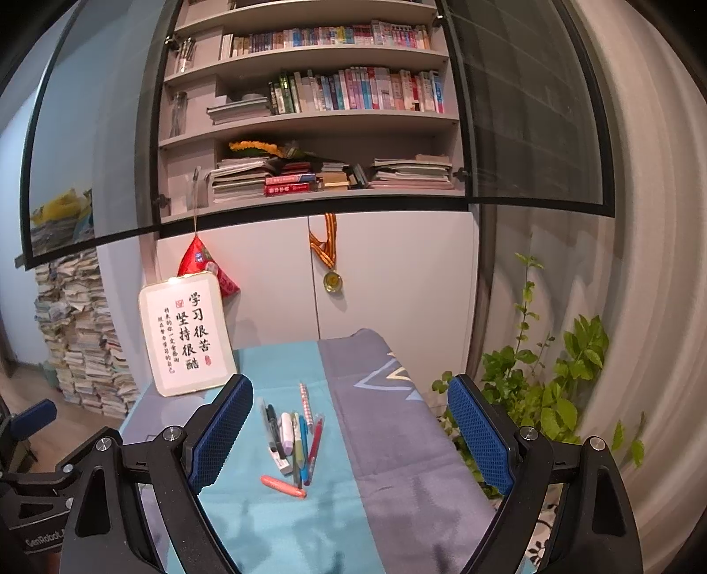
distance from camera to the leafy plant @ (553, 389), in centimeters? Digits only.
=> 47.4
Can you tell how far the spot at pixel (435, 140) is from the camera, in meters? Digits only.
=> 0.906
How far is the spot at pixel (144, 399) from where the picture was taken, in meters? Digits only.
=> 0.432
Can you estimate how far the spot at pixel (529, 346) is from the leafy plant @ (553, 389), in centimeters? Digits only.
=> 23.7
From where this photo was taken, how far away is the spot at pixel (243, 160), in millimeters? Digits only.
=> 752
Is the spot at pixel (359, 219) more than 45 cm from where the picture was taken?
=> yes
